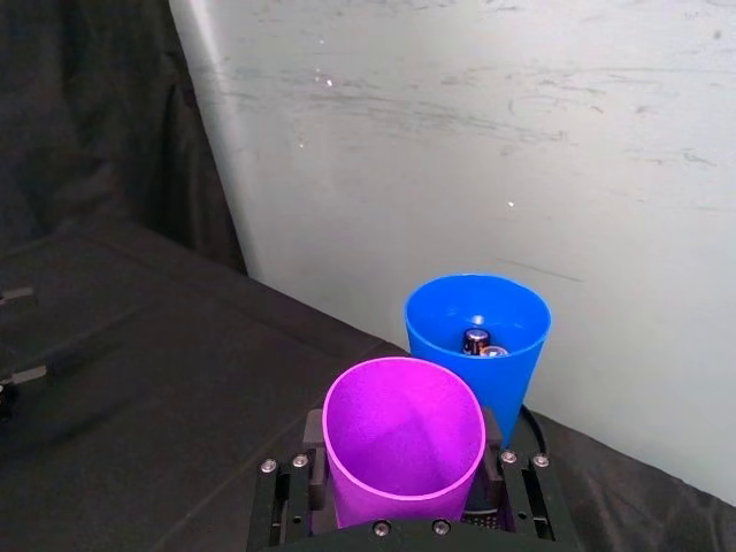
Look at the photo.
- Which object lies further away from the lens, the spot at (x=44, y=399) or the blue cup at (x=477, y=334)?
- the spot at (x=44, y=399)
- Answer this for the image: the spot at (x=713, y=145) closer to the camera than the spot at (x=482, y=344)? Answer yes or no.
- no
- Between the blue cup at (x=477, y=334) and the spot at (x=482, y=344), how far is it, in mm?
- 6 mm
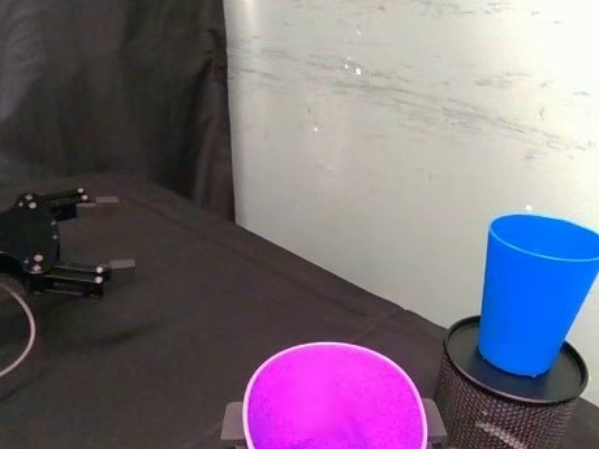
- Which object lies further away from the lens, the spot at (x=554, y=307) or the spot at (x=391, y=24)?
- the spot at (x=391, y=24)
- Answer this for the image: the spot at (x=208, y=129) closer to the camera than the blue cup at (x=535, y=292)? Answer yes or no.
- no
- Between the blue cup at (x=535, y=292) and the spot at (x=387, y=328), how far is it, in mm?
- 240 mm
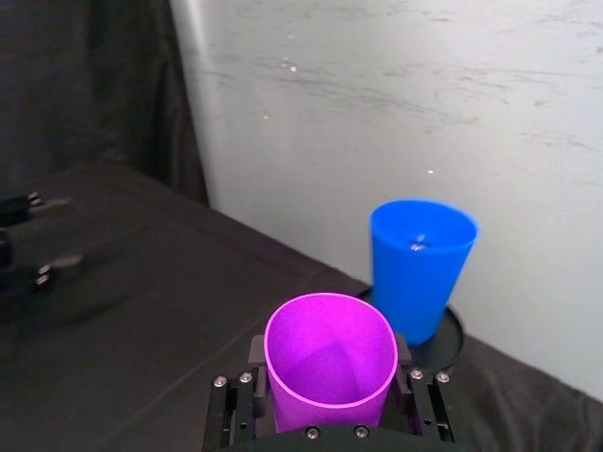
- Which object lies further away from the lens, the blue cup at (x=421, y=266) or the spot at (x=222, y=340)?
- the spot at (x=222, y=340)
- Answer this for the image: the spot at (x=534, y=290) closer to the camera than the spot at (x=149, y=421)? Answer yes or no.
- no
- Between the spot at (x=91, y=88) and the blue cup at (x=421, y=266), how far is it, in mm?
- 780 mm
